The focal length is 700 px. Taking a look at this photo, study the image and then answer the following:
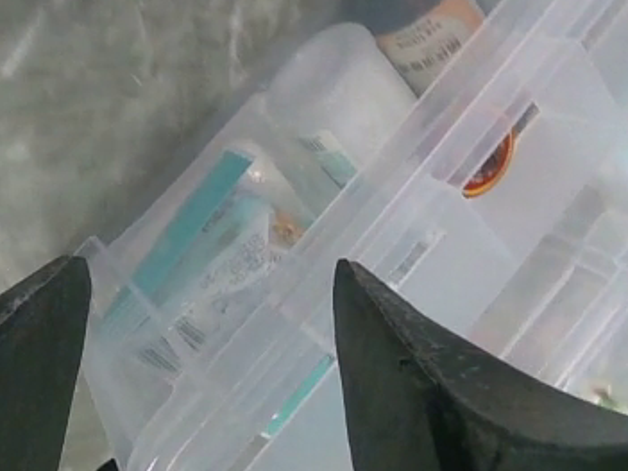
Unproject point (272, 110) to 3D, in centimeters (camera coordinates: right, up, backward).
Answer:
(-1.5, 4.5, -25.2)

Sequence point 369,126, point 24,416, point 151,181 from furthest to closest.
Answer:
point 151,181, point 369,126, point 24,416

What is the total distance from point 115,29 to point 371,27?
9.0 cm

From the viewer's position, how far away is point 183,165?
263 mm

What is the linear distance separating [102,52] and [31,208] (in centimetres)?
6.1

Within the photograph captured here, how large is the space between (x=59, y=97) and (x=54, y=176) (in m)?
0.028

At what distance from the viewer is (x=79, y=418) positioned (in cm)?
27.5

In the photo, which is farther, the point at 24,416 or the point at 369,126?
the point at 369,126

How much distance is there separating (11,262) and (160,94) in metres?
0.081

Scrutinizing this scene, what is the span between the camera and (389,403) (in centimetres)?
9.8

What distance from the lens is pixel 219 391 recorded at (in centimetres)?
16.3

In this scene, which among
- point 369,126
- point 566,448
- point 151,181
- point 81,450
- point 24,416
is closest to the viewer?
point 566,448

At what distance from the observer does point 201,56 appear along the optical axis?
0.832ft

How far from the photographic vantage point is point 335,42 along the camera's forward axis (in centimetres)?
25.3

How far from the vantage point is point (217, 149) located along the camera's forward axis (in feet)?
0.848

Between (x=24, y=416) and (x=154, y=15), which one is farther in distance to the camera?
(x=154, y=15)

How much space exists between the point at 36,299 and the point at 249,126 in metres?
0.158

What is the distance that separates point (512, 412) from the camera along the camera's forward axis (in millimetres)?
76

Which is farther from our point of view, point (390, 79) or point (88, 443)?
point (88, 443)

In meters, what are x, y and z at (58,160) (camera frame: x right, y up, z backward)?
(-0.090, 0.026, -0.239)

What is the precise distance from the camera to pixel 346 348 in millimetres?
133

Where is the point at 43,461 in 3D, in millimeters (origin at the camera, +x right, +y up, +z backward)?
(-45, -38, -116)
